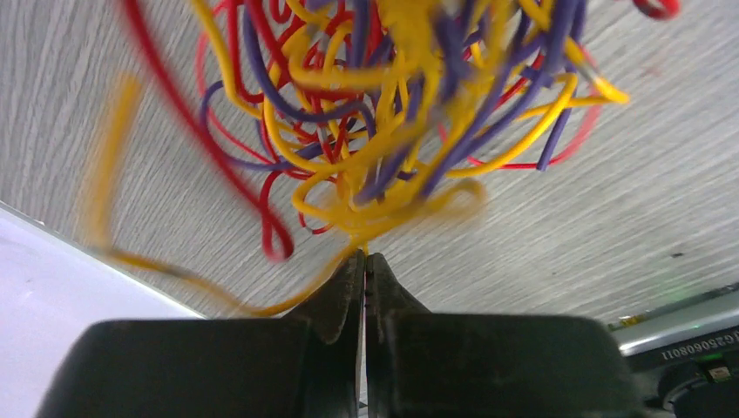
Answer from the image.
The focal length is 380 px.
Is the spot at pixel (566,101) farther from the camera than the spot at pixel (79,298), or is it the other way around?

Farther: the spot at pixel (79,298)

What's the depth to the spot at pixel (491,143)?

139mm from the camera.

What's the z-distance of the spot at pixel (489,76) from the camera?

About 115mm from the camera.

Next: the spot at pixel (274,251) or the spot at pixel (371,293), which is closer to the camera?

The spot at pixel (371,293), I think.

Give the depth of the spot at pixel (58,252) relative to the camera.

Depth: 243mm.

